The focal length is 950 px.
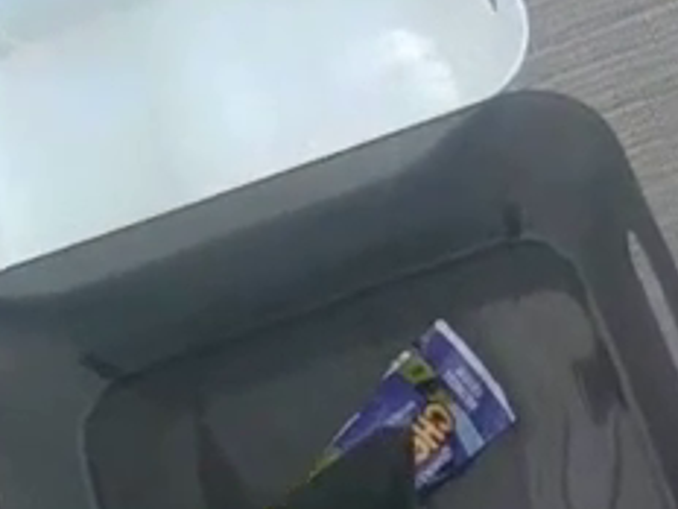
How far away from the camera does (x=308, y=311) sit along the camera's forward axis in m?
0.312

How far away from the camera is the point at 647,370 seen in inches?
11.21

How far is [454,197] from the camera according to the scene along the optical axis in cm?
28.3

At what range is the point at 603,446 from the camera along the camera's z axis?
28.9 centimetres

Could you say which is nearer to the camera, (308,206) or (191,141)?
(308,206)

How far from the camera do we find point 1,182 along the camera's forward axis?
36.1 cm

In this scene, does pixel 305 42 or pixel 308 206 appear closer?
pixel 308 206

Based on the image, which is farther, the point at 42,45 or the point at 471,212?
the point at 42,45

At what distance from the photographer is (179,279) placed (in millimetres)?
275

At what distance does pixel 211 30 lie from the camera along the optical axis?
0.366 meters

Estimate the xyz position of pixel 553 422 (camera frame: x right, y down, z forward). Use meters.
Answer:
(0.068, 0.053, 0.295)

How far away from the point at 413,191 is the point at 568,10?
11.9 cm

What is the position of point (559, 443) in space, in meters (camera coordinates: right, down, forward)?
(0.070, 0.060, 0.292)

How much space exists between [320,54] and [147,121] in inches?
2.61

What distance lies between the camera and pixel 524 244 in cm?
31.3

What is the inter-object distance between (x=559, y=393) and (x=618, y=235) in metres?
0.063

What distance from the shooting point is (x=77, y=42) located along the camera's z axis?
0.367 meters

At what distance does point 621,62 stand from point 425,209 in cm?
10.5

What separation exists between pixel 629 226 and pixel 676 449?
75mm

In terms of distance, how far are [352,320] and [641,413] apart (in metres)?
0.098

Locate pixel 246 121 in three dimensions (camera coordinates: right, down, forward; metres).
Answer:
(-0.031, -0.047, 0.352)
